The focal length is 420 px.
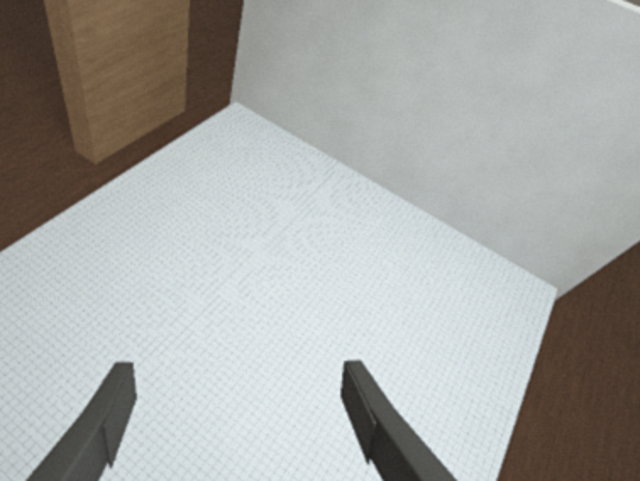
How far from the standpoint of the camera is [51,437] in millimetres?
356

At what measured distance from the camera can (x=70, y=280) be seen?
475 mm

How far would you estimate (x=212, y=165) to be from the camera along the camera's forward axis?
2.255 feet

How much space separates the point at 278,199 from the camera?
68.0cm

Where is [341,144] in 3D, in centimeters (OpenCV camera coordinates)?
(2.6, -15.6, 76.6)

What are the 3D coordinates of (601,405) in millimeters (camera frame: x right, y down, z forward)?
(1090, 672, 1819)

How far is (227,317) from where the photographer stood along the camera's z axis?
1.675 feet

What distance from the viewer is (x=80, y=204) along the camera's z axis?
1.824ft

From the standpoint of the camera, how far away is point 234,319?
1.680 feet

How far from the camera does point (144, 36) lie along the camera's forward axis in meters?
1.78

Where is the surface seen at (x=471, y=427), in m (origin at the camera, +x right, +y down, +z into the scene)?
(0.176, 0.227, 0.517)

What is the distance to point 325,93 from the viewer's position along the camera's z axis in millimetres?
729
